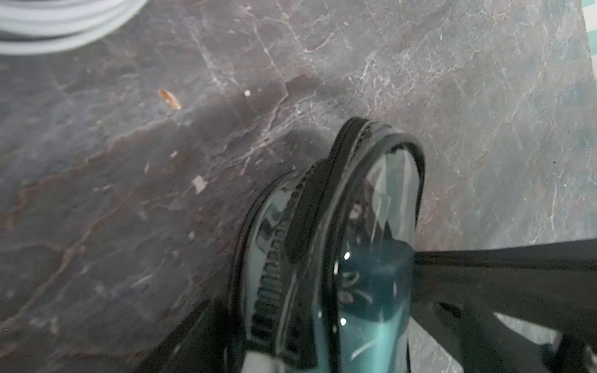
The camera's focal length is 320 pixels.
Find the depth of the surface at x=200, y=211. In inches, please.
Somewhere near 4.2 inches.
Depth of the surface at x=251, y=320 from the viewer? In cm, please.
Roughly 9.3 centimeters from the viewpoint.
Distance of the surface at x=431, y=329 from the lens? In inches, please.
Approximately 5.3 inches.
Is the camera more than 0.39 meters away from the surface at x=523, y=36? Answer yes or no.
No.
